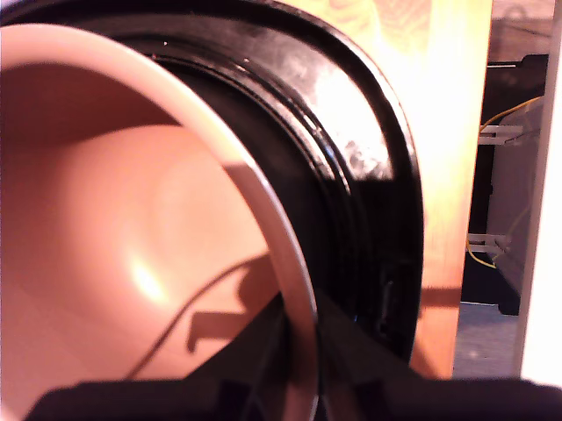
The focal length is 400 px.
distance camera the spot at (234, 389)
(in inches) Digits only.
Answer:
2.7
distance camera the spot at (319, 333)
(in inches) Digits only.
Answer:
4.3
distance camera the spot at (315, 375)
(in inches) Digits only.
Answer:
4.4
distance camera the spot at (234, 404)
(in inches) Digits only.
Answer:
2.6
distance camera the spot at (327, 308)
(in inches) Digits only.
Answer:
4.5
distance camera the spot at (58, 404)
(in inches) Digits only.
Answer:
2.2
